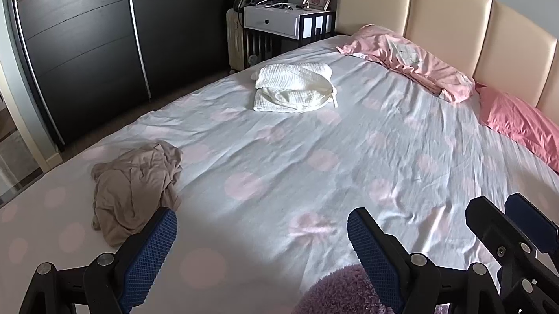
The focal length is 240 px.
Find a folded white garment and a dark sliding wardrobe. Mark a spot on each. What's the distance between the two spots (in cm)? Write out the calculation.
Folded white garment: pixel (293, 86), depth ≈ 75.1 cm
Dark sliding wardrobe: pixel (104, 14), depth ≈ 106.9 cm
Difference in the image plane ≈ 119.7 cm
Depth difference = 106.9 − 75.1 = 31.8 cm
Straight-line distance = √(difference in the image plane² + depth difference²) = √(119.7² + 31.8²) = 123.9 cm
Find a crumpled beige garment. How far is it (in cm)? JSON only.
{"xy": [135, 186], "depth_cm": 41.9}
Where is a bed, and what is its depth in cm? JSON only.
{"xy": [301, 160], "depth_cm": 51.5}
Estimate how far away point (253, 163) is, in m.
0.509
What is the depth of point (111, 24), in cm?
112.8
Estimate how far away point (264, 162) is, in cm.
51.4
